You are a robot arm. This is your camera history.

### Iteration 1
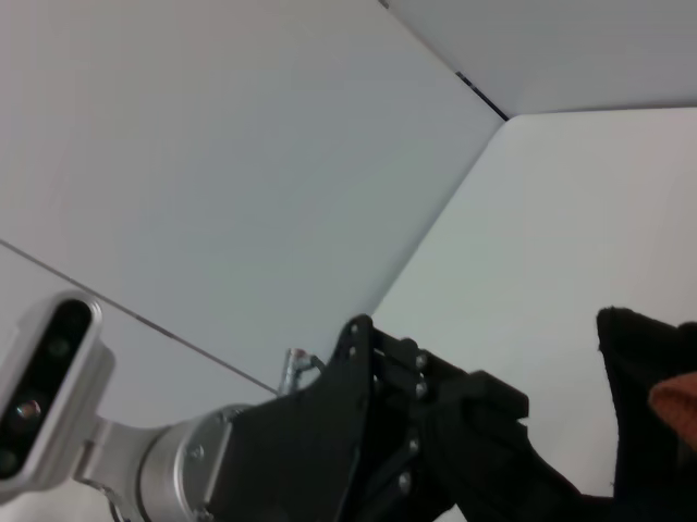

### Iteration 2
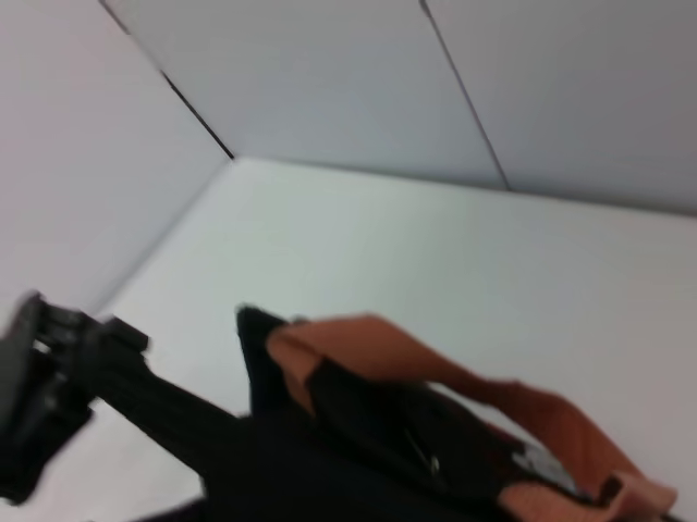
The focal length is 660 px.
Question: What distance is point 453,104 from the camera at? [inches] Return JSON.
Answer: {"value_in": 20}

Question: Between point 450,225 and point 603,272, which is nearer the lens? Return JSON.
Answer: {"value": "point 603,272"}

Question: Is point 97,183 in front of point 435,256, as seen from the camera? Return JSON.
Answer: {"value": false}

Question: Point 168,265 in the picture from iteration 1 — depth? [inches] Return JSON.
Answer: {"value_in": 25}

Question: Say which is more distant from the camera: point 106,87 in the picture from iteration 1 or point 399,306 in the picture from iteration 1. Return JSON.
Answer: {"value": "point 399,306 in the picture from iteration 1"}

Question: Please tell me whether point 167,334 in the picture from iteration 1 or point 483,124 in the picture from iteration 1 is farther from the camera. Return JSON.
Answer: {"value": "point 483,124 in the picture from iteration 1"}

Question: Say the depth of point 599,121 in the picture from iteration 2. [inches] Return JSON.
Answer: {"value_in": 17}

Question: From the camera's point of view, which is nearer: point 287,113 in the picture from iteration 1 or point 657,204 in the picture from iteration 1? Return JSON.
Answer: {"value": "point 657,204 in the picture from iteration 1"}

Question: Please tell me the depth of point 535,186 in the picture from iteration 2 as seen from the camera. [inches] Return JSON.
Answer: {"value_in": 21}

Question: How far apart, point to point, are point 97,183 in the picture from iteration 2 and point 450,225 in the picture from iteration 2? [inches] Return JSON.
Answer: {"value_in": 16}

